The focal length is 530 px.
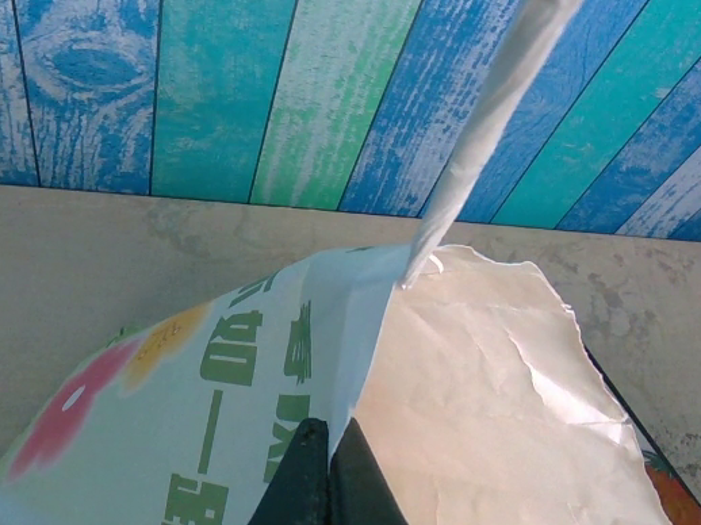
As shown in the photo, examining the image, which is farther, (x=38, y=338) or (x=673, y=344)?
(x=673, y=344)

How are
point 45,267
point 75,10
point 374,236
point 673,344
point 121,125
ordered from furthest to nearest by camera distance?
1. point 673,344
2. point 374,236
3. point 121,125
4. point 45,267
5. point 75,10

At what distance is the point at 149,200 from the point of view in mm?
471

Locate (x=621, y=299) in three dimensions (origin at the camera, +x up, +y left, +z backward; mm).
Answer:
(-41, -300, -597)

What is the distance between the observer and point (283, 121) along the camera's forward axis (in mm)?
466

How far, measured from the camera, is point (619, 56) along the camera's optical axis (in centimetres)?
48.3

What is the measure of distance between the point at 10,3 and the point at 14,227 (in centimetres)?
16.7

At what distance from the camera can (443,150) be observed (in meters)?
0.530

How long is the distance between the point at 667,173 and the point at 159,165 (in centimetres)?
56.3

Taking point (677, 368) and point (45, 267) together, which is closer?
point (45, 267)

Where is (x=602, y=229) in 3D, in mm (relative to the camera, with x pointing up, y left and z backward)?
(42, -321, -687)

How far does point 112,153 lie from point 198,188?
3.27 inches

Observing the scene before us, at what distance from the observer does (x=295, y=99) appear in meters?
0.451

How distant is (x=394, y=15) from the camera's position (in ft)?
1.349

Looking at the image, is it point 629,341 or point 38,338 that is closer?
point 38,338

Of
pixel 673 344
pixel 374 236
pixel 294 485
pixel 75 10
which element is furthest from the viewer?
pixel 673 344

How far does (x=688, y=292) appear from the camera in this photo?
0.644 m

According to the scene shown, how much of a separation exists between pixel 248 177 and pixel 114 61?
15.7 cm

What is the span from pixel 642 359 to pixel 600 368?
0.264 ft

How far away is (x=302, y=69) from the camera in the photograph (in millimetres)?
431

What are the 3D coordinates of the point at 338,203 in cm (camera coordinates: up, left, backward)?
(6.2, 1.3, -55.8)

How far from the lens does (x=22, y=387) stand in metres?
0.340

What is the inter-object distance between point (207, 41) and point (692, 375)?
565 millimetres
